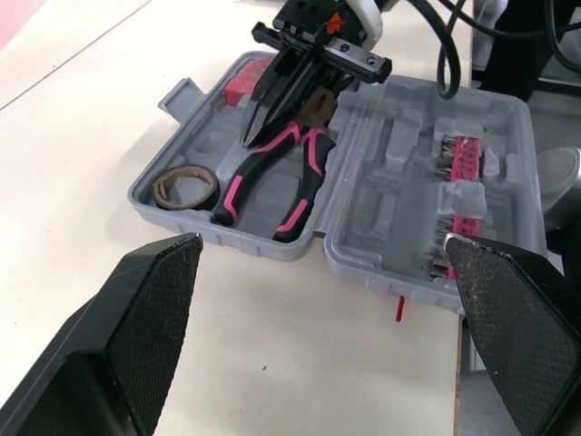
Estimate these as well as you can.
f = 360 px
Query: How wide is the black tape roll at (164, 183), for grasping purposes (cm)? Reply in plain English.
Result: The black tape roll at (164, 183) is roughly 4.5 cm across.
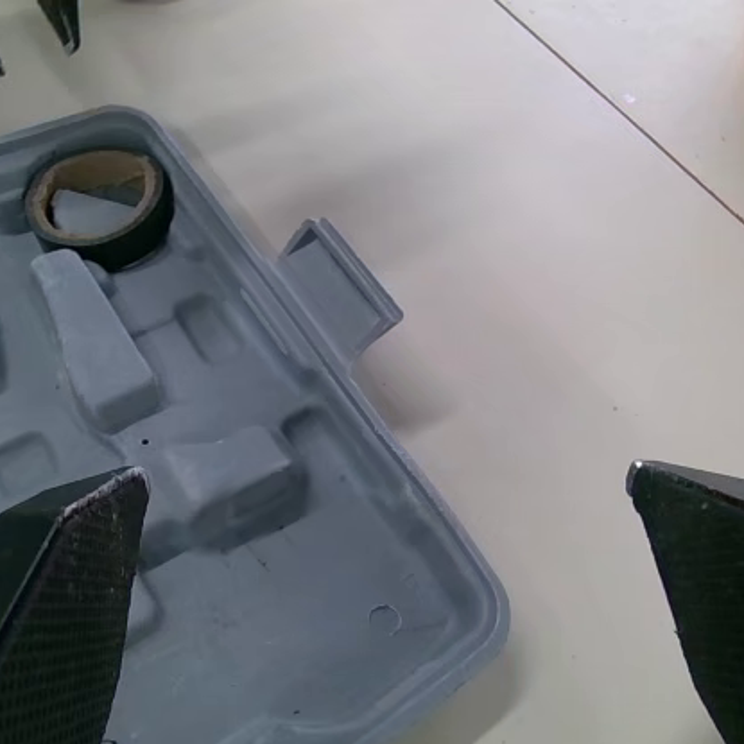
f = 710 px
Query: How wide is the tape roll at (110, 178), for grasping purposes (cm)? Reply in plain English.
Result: The tape roll at (110, 178) is roughly 4.3 cm across.
